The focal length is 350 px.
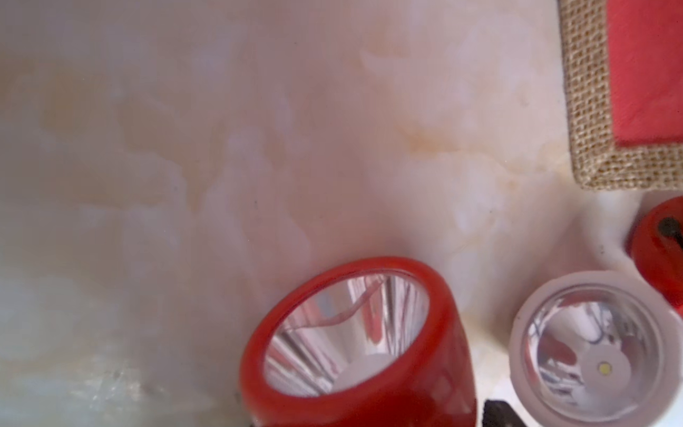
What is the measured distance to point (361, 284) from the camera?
0.289ft

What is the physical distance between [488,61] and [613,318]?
0.246ft

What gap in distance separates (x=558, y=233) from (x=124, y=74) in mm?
127

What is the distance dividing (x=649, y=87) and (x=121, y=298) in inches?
5.70

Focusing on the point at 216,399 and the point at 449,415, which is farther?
the point at 216,399

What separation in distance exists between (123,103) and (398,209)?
65mm

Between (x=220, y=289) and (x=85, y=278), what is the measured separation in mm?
26

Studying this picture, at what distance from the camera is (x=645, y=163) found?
0.321 ft

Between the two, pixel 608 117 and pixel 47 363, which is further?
pixel 608 117

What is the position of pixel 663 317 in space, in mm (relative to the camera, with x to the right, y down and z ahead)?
(82, 25, 80)

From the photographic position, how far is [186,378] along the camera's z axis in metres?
0.089

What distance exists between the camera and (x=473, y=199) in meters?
0.102

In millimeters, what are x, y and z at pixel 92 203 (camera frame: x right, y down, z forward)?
(-50, -2, 78)

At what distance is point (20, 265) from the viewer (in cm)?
7.7

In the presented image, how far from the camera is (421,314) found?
0.076 meters

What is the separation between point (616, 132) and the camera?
0.103 m

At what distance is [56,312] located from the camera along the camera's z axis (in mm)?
80

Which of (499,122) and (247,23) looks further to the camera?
(499,122)

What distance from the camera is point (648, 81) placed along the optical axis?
92 millimetres

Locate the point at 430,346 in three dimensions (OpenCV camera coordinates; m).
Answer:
(0.018, 0.024, 0.067)
